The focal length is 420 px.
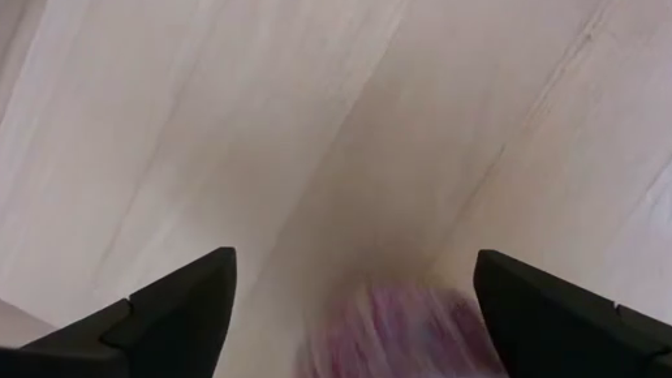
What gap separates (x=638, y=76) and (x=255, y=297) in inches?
5.56

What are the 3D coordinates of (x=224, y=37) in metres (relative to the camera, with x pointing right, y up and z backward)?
(-0.033, 0.045, -0.125)

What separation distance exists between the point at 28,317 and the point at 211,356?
0.092 metres

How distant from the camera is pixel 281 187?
134mm

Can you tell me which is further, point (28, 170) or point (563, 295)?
point (28, 170)

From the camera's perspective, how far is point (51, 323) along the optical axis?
0.451 ft

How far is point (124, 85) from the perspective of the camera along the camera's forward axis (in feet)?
0.411

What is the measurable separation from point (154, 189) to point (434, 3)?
4.08 inches

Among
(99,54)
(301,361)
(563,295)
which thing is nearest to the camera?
(563,295)

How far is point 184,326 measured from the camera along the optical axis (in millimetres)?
74

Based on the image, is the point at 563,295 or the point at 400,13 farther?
the point at 400,13

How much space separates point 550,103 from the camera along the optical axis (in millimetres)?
135

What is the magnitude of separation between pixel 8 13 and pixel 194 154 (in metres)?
0.067

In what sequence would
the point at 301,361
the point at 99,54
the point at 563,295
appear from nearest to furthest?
the point at 563,295 < the point at 99,54 < the point at 301,361

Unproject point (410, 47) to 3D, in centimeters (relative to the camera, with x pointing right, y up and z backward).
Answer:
(2.3, 4.3, -12.9)

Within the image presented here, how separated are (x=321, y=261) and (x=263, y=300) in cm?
2.4

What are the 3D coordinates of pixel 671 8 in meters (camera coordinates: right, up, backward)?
(0.101, 0.055, -0.132)

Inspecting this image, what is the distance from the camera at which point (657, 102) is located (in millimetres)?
137

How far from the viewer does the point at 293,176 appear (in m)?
0.134

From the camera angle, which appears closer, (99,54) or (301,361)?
(99,54)

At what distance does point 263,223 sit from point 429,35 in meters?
0.078

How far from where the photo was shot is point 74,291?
0.136m

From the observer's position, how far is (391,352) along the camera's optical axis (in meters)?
0.136
